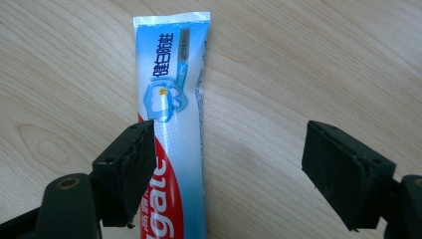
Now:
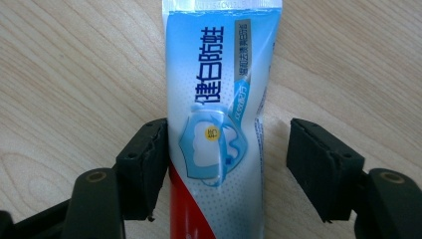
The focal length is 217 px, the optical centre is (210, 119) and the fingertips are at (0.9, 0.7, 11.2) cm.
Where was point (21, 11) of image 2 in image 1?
[34, 28]
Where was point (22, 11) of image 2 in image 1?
[35, 28]
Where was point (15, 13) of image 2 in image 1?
[30, 29]
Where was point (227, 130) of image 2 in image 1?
[172, 90]
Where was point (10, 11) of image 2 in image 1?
[26, 28]
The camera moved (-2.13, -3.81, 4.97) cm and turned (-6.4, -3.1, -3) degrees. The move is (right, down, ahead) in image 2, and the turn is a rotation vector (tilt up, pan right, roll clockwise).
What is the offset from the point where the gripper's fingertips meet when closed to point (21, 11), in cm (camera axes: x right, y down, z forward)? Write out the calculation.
Match in image 1: (34, 28)
Lens distortion: small
Without the rotation = (34, 28) rotated by (6.4, 3.1, 3) degrees = (49, -7)
Shift in x = 49 - 21 = 28 px
Pixels from centre = 49 - 210 = -161 px
Depth = (focal length · move right - pixels from centre · move ahead) / shift = (217 · (-2.13) - (-161) · 4.97) / 28 = (-462.21 - (-800.17)) / 28 = 337.96 / 28 = 12.1 cm
Right of the camera = (x - centre x) · depth / focal length = (21 - 210) · 12.1 / 217 = -10.5 cm
Down from the camera = (y - centre y) · depth / focal length = (11 - 119) · 12.1 / 217 = -6.0 cm
From the fingertips = (right, down, depth) - fingertips = (-10.5, -6.0, 12.1) - (0.9, 0.7, 11.2) = (-11.4, -6.7, 0.9) cm
Would closing now pinch that exact spot? no
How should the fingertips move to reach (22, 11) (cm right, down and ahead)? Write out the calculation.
Match in image 1: (35, 28)
Lens distortion: small
Without the rotation = (35, 28) rotated by (6.4, 3.1, 3) degrees = (50, -7)
Shift in x = 50 - 22 = 28 px
Pixels from centre = 50 - 210 = -160 px
Depth = (focal length · move right - pixels from centre · move ahead) / shift = (217 · (-2.13) - (-160) · 4.97) / 28 = (-462.21 - (-795.2)) / 28 = 332.99 / 28 = 11.9 cm
Right of the camera = (x - centre x) · depth / focal length = (22 - 210) · 11.9 / 217 = -10.3 cm
Down from the camera = (y - centre y) · depth / focal length = (11 - 119) · 11.9 / 217 = -5.9 cm
From the fingertips = (right, down, depth) - fingertips = (-10.3, -5.9, 11.9) - (0.9, 0.7, 11.2) = (-11.2, -6.6, 0.7) cm
Would closing now pinch that exact spot? no
